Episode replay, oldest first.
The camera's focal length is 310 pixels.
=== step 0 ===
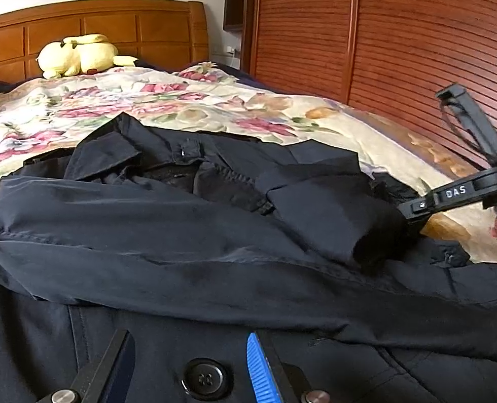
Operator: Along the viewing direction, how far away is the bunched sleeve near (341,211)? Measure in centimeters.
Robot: 24.6 cm
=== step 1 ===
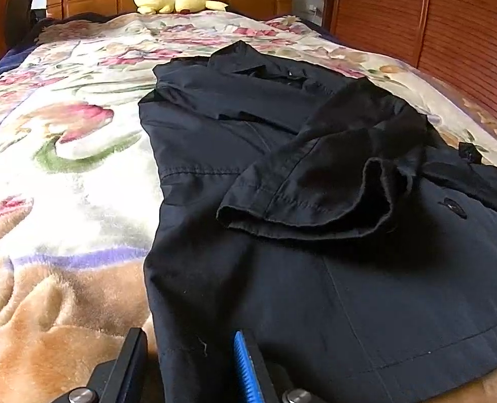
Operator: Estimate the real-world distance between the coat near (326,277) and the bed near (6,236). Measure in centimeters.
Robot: 20.0 cm
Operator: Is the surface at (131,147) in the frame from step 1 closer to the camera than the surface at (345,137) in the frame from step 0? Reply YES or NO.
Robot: YES
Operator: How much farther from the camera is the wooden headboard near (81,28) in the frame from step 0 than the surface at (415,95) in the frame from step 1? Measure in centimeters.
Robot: 61.4 cm
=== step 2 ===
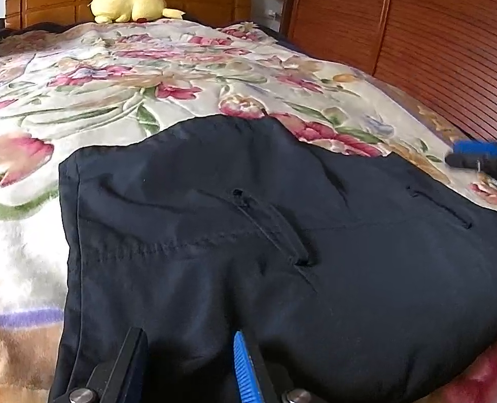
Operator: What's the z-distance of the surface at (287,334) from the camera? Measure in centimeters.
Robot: 14.1 cm
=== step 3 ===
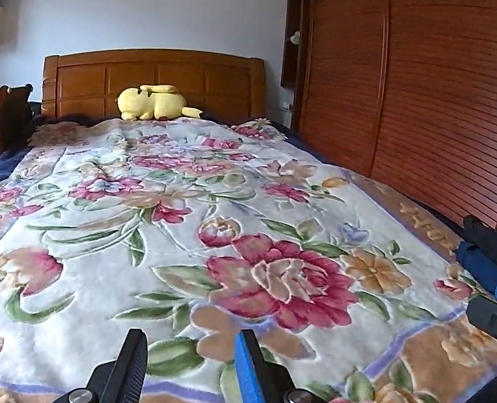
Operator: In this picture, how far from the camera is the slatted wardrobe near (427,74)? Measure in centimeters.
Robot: 95.4 cm
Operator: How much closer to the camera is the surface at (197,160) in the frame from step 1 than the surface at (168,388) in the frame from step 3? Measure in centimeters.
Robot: 4.1 cm
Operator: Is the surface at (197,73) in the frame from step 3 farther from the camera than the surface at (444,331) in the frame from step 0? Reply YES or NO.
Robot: YES
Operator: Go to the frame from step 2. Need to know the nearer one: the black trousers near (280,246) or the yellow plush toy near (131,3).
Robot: the black trousers
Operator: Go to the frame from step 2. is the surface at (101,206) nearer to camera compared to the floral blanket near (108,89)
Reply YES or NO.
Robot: YES
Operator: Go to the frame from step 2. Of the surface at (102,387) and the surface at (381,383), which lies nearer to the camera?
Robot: the surface at (102,387)
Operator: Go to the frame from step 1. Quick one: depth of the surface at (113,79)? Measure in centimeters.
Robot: 47.8 cm
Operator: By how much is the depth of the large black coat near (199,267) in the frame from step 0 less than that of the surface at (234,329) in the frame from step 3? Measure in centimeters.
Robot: 17.3 cm
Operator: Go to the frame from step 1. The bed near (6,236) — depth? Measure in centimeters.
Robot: 16.1 cm
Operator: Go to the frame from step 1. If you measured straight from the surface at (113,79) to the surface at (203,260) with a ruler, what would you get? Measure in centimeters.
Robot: 45.5 cm
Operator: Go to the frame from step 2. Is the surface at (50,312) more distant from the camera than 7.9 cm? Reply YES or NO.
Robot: YES
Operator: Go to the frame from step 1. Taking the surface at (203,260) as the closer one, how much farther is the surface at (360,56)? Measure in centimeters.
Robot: 75.1 cm
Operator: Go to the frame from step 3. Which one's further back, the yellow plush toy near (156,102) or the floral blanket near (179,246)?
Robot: the yellow plush toy
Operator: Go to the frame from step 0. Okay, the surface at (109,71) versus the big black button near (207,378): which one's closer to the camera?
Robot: the big black button near (207,378)
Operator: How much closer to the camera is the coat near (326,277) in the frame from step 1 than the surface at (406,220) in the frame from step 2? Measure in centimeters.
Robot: 8.6 cm
